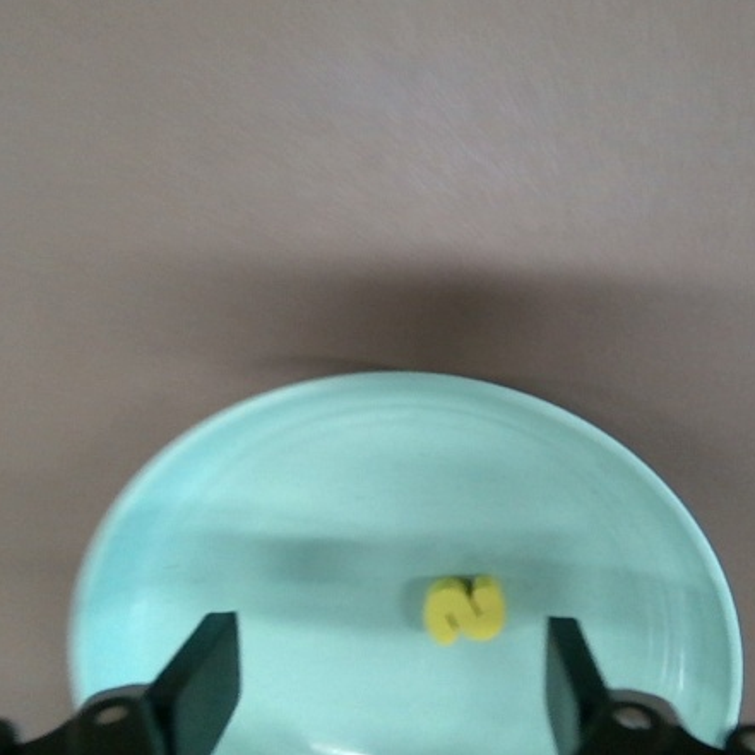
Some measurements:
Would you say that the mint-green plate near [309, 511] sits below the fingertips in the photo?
No.
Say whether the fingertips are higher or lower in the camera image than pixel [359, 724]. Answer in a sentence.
In the camera image, the fingertips appear higher than pixel [359, 724].
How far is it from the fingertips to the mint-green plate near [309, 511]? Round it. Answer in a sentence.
The separation between the fingertips and the mint-green plate measures 2 inches.
